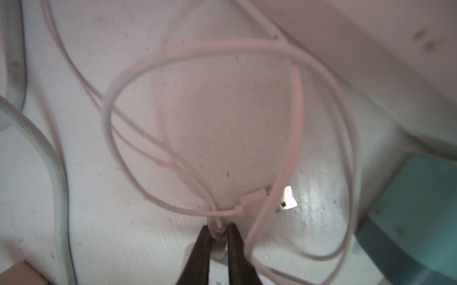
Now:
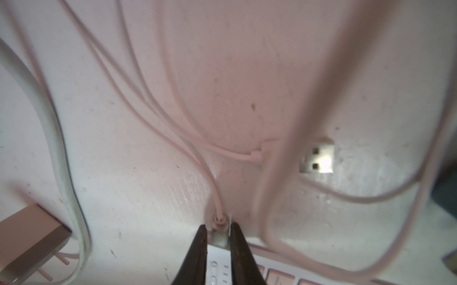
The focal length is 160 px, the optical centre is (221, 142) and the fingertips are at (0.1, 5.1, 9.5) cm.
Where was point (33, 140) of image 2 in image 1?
[38, 199]
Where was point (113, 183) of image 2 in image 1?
[110, 237]
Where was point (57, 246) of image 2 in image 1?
out of view
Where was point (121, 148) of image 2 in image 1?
[120, 205]
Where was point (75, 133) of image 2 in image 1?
[81, 193]
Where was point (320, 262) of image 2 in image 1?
out of view
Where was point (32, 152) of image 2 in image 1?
[34, 209]
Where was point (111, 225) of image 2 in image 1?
[102, 279]
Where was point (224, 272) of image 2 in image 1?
out of view
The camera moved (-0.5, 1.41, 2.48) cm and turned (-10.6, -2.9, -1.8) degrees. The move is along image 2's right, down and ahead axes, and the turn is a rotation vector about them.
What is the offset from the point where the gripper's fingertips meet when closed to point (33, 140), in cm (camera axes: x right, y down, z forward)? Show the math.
Match in image 1: (38, 199)
Lens distortion: small
With the camera's turn undone = (38, 199) rotated by (10.6, 2.9, 1.8) degrees = (62, 160)
Shift in x = 62 - 33 = 29 px
Pixels from centre = 62 - 221 = -159 px
Depth = (focal length · move right - pixels from centre · move ahead) / shift = (160 · (-0.5) - (-159) · 2.48) / 29 = (-80 - (-394.32)) / 29 = 314.32 / 29 = 10.8 cm
Right of the camera = (x - centre x) · depth / focal length = (33 - 221) · 10.8 / 160 = -12.7 cm
Down from the camera = (y - centre y) · depth / focal length = (140 - 142) · 10.8 / 160 = -0.1 cm
From the fingertips = (right, down, depth) - fingertips = (-12.7, -0.1, 10.8) - (0.1, 5.1, 9.5) = (-12.8, -5.2, 1.3) cm
Between the fingers? no
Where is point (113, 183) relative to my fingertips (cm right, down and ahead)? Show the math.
Match in image 1: (110, 237)
Lens distortion: small
With the camera's turn undone = (110, 237) rotated by (10.6, 2.9, 1.8) degrees = (128, 195)
Shift in x = 128 - 113 = 15 px
Pixels from centre = 128 - 221 = -93 px
Depth = (focal length · move right - pixels from centre · move ahead) / shift = (160 · (-0.5) - (-93) · 2.48) / 15 = (-80 - (-230.64)) / 15 = 150.64 / 15 = 10.0 cm
Right of the camera = (x - centre x) · depth / focal length = (113 - 221) · 10.0 / 160 = -6.8 cm
Down from the camera = (y - centre y) · depth / focal length = (183 - 142) · 10.0 / 160 = 2.6 cm
From the fingertips = (right, down, depth) - fingertips = (-6.8, 2.6, 10.0) - (0.1, 5.1, 9.5) = (-6.9, -2.5, 0.5) cm
Between the fingers? no
